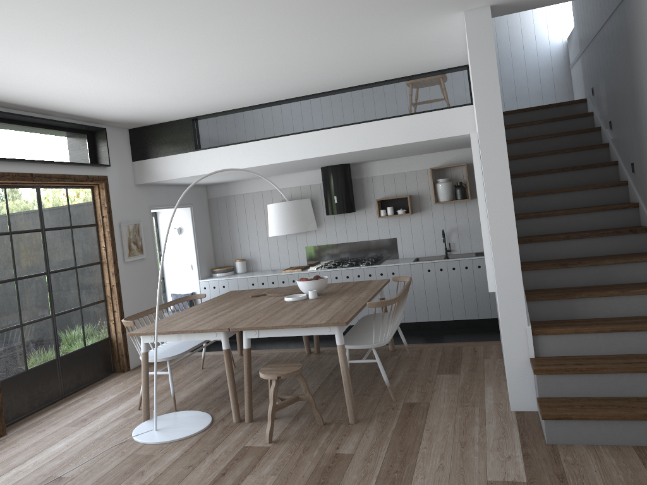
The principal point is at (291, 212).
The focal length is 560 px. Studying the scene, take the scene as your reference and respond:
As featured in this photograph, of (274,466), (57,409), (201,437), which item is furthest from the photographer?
(57,409)

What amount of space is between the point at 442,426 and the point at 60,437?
9.83 feet

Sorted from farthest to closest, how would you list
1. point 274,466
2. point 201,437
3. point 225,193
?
point 225,193 > point 201,437 > point 274,466

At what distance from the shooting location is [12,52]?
367 cm

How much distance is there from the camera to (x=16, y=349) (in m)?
5.12

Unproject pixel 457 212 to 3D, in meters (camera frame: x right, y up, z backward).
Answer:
(2.24, 0.00, -7.53)

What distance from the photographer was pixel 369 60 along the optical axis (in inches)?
196

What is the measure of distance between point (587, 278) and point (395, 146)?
245 centimetres

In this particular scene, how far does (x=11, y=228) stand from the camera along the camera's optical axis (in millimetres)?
5217

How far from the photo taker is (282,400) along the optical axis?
416 cm

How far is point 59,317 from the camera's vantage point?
5667 mm

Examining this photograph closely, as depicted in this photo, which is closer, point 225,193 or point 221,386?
point 221,386

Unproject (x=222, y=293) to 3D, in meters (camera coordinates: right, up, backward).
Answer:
(-0.99, -1.17, -8.06)

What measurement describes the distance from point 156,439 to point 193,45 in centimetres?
291

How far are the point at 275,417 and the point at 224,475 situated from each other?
89 centimetres

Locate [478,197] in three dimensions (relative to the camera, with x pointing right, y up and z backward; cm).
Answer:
(142, 12, -425)

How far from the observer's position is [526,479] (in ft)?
9.89

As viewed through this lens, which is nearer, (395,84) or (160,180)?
(395,84)

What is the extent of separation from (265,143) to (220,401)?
9.39ft

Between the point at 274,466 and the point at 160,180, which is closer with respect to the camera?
the point at 274,466

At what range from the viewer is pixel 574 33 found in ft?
21.5

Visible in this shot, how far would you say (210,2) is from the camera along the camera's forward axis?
10.6 feet

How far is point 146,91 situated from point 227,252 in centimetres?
391
